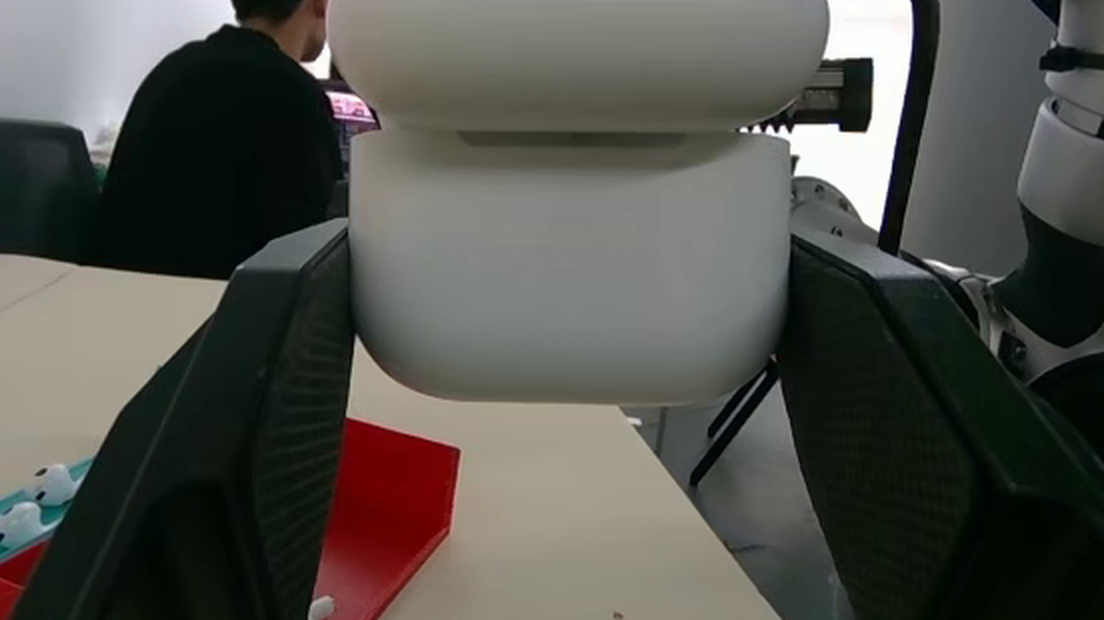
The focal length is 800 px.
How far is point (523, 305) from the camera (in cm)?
8.6
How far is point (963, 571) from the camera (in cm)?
6.1
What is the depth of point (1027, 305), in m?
0.32
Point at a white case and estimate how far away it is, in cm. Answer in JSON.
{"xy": [573, 177], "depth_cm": 8.6}
